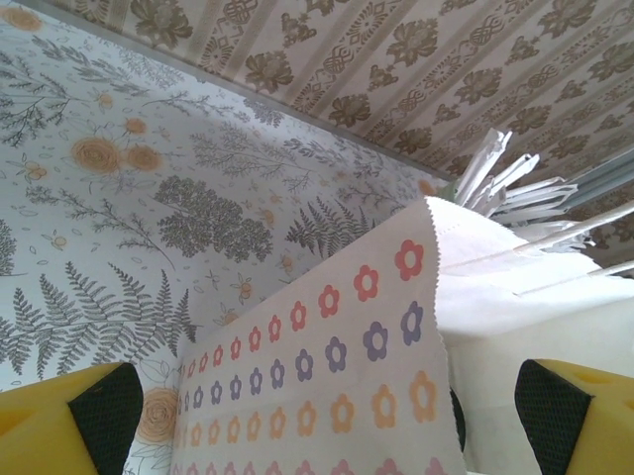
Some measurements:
front-most of the paper bag at pixel (327, 367), point (2, 286)	the paper bag at pixel (327, 367)
point (419, 386) camera distance	11 cm
Euclidean the paper bag at pixel (327, 367)–point (419, 386)	5 cm
distance from camera to point (532, 302)	25 cm
dist point (488, 56) to point (424, 373)	55 cm
point (488, 56) depth estimate	53 cm
point (101, 234) camera distance	33 cm
